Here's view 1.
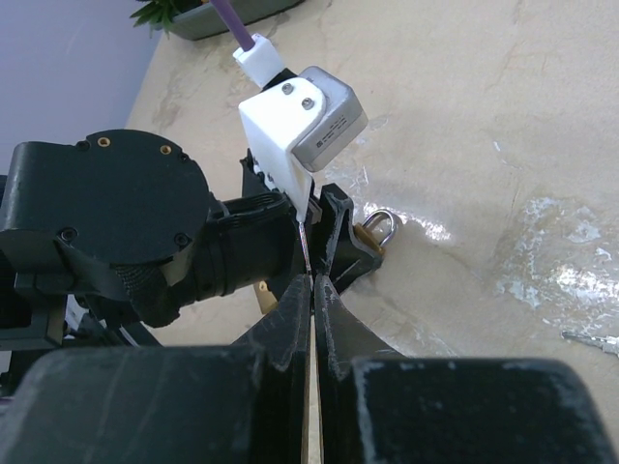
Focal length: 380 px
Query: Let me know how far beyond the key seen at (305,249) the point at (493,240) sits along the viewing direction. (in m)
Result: It's 0.05m deeper.
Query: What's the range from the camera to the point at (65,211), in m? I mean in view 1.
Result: Roughly 0.14m.
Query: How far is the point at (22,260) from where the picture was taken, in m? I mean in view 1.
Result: I'd estimate 0.15m.
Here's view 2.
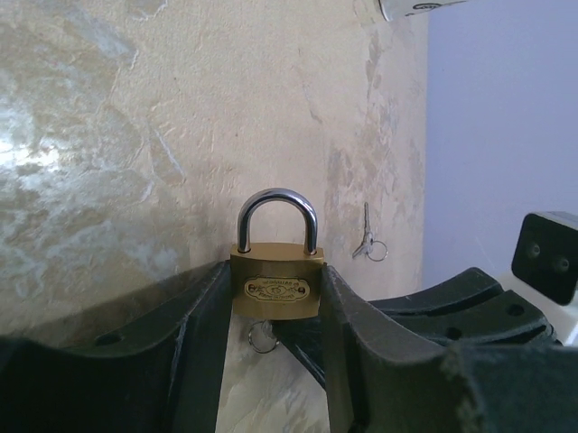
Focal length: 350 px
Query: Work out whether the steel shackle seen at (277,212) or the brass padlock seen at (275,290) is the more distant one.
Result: The steel shackle is more distant.
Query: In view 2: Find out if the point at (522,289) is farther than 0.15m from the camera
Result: yes
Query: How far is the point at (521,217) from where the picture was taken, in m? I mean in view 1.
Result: Around 0.27m.
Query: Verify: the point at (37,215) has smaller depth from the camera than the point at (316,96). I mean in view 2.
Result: yes
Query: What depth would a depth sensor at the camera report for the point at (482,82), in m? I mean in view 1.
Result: It's roughly 0.31m from the lens.
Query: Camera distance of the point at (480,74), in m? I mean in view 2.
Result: 0.58m or so.
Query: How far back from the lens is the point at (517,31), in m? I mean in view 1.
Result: Roughly 0.30m.
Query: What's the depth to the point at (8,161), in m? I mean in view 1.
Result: Looks like 0.63m.
